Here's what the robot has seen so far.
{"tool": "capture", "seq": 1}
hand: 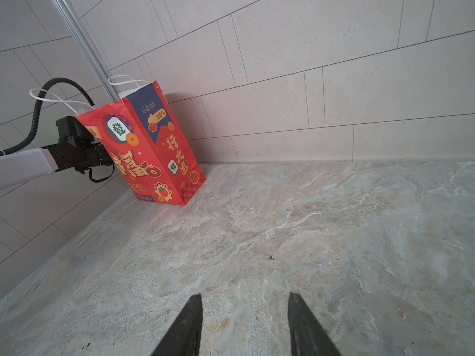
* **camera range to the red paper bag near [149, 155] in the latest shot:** 0.48 m
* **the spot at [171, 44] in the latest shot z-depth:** 0.55 m
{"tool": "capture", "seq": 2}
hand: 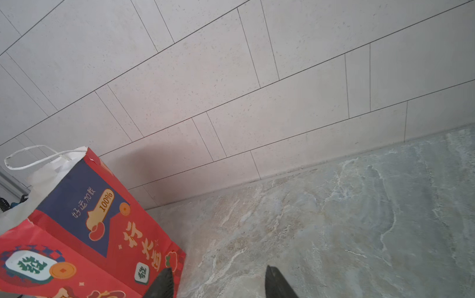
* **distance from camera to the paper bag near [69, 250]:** 0.20 m
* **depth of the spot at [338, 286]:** 0.27 m
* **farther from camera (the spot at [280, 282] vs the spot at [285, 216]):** the spot at [285, 216]
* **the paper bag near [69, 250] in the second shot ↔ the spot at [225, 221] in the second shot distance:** 0.29 m
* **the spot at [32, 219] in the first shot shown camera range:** 0.57 m
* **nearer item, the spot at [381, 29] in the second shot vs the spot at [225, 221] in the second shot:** the spot at [381, 29] in the second shot
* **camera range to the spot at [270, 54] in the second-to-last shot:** 0.45 m
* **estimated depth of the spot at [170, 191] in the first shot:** 0.53 m
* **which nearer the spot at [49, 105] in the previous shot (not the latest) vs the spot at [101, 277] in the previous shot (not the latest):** the spot at [101, 277] in the previous shot (not the latest)
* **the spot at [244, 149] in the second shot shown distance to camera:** 0.48 m
